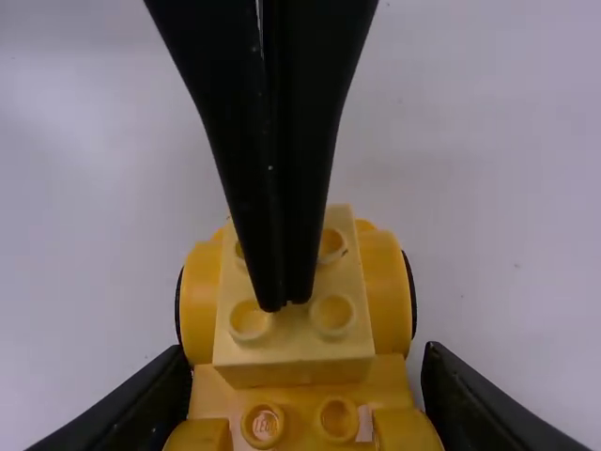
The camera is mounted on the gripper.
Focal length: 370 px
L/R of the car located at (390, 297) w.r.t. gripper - Right
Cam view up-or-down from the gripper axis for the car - Up
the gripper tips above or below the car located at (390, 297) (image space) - Below
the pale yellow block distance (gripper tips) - 1 inch
